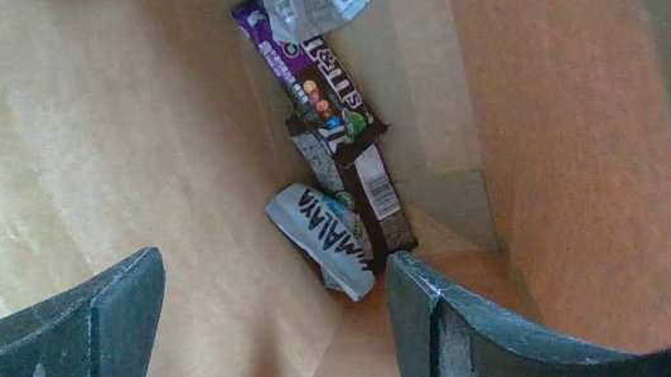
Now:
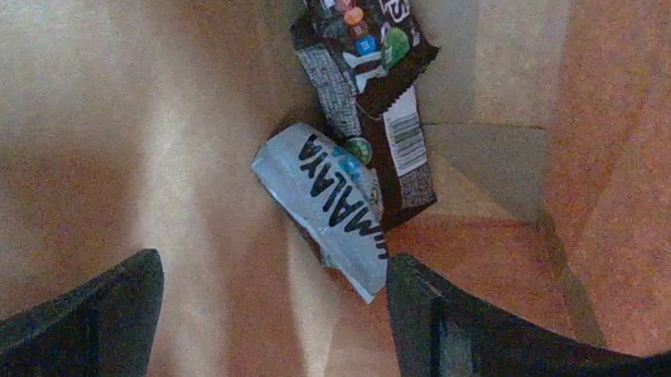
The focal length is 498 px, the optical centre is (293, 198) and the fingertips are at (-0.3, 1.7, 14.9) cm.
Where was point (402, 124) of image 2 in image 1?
[376, 181]
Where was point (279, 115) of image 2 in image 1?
[283, 179]
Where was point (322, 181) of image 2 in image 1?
[316, 219]
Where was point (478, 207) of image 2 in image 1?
[451, 244]
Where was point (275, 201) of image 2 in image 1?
[283, 233]
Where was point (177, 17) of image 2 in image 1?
[208, 111]
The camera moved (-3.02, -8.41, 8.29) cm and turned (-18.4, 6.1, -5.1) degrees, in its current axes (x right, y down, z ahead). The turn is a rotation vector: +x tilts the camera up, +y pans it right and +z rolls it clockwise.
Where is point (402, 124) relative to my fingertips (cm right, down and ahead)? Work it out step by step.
In image 1: (376, 181)
Lens distortion: small
Corrected for the turn = (376, 181) rotated by (18.4, -6.1, 5.1) degrees = (334, 20)
Shift in y = 20 - 124 = -104 px
Pixels from centre = 20 - 198 = -178 px
Depth = (focal length * move down - pixels from centre * move ahead) / shift = (498 * (-8.41) - (-178) * 8.29) / (-104) = (-4188.18 - (-1475.62)) / (-104) = -2712.56 / (-104) = 26.1 cm
Right of the camera = (x - centre x) * depth / focal length = (402 - 293) * 26.1 / 498 = 5.7 cm
Down from the camera = (y - centre y) * depth / focal length = (124 - 198) * 26.1 / 498 = -3.9 cm
From the fingertips = (right, down, depth) - fingertips = (5.7, -3.9, 26.1) - (-0.3, 1.7, 14.9) = (6.0, -5.6, 11.2) cm
Would the fingertips close on that exact spot? no
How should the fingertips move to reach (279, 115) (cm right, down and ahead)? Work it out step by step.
In image 1: (283, 179)
Lens distortion: small
Corrected for the turn = (283, 179) rotated by (18.4, -6.1, 5.1) degrees = (236, 7)
Shift in y = 7 - 115 = -108 px
Pixels from centre = 7 - 198 = -191 px
Depth = (focal length * move down - pixels from centre * move ahead) / shift = (498 * (-8.41) - (-191) * 8.29) / (-108) = (-4188.18 - (-1583.39)) / (-108) = -2604.79 / (-108) = 24.1 cm
Right of the camera = (x - centre x) * depth / focal length = (279 - 293) * 24.1 / 498 = -0.7 cm
Down from the camera = (y - centre y) * depth / focal length = (115 - 198) * 24.1 / 498 = -4.0 cm
From the fingertips = (right, down, depth) - fingertips = (-0.7, -4.0, 24.1) - (-0.3, 1.7, 14.9) = (-0.4, -5.7, 9.2) cm
Would the fingertips close on that exact spot? no
